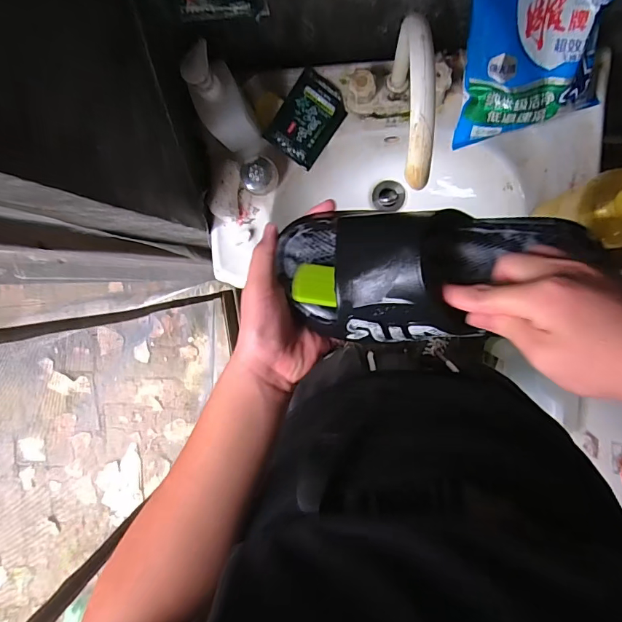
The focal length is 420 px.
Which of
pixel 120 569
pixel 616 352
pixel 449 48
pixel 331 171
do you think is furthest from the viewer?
pixel 331 171

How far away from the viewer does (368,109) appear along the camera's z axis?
615mm

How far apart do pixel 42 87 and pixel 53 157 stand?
54 mm

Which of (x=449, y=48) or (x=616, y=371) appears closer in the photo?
(x=616, y=371)

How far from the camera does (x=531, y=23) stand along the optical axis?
1.580 feet

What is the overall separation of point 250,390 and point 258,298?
0.080 meters

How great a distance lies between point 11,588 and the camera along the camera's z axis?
1657mm

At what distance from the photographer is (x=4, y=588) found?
1.662 m

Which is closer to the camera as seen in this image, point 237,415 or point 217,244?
point 237,415

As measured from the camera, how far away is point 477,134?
593 millimetres

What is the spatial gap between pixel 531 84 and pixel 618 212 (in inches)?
8.61

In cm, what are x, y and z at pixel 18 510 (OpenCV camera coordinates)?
(-113.6, 77.4, 161.4)

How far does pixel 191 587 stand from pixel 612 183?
550 mm

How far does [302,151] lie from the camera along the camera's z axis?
0.648 meters

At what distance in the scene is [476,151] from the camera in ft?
2.123

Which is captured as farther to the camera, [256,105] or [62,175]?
[256,105]

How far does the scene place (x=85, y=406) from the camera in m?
1.583

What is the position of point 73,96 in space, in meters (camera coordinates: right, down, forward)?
(-0.208, -0.189, 0.365)

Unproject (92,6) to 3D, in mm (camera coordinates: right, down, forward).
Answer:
(-201, -281, 383)

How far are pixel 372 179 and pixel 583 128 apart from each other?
1.050 ft

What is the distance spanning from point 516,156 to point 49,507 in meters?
1.915

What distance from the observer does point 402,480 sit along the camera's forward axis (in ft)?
0.965

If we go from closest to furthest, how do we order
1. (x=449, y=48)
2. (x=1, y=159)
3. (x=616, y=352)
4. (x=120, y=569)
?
(x=616, y=352), (x=1, y=159), (x=120, y=569), (x=449, y=48)
